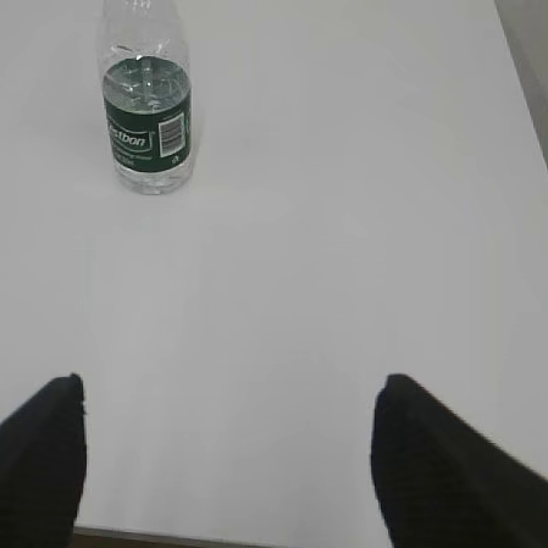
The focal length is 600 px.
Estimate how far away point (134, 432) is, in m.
0.34
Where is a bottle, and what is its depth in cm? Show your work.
Location: (147, 103)
Edges: (103, 99), (191, 93)
Size in the image = √((191 - 103)² + (99 - 93)²) = 88 px
True size ≈ 5.7 cm
Distance = focal length · true size / size in the image = 600 · 5.7 / 88 = 38.9 cm
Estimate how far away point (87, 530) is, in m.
0.32
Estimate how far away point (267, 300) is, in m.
0.40
